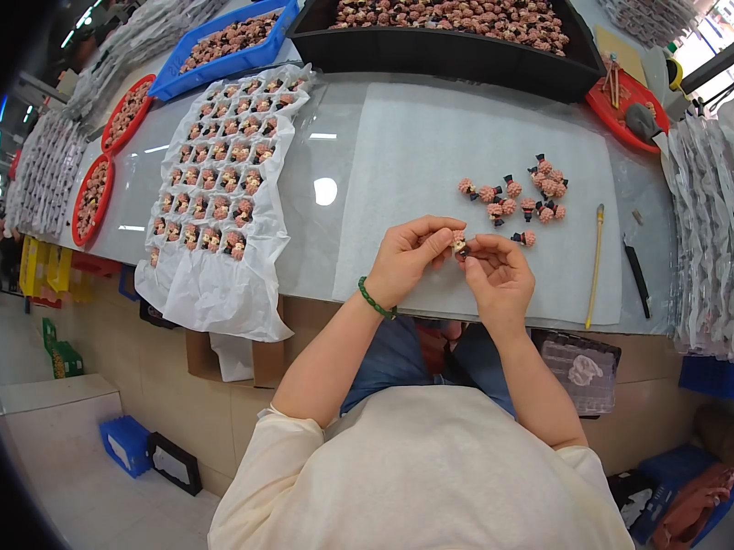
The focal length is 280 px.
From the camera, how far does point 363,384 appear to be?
477 mm

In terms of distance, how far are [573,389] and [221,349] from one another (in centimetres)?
140.1

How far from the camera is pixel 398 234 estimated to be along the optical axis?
0.926 ft

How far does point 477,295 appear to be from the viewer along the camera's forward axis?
259 mm

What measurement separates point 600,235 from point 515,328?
0.665ft

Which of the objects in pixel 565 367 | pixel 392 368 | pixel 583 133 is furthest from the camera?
pixel 565 367

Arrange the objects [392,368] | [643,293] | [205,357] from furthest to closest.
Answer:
[205,357]
[392,368]
[643,293]

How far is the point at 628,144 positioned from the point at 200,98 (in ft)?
2.636

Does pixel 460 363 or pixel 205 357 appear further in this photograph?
pixel 205 357

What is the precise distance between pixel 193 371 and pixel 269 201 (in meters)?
0.993

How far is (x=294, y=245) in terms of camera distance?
0.366 meters

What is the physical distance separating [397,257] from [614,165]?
1.294 feet

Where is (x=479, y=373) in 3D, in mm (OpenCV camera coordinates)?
(199, 179, 458)

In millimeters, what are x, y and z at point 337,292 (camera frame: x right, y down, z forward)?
(-37, 22, 344)

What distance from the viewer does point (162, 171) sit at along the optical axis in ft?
1.259

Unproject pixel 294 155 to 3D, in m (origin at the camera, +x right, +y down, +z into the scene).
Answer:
(-0.110, -0.174, 0.382)

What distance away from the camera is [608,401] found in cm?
68.4

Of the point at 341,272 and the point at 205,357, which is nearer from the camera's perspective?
the point at 341,272

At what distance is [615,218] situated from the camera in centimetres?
28.8

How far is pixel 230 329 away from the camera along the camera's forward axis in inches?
13.44

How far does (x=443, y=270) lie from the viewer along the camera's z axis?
324 mm

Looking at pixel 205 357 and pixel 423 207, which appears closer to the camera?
pixel 423 207

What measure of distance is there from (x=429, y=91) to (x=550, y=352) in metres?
0.958
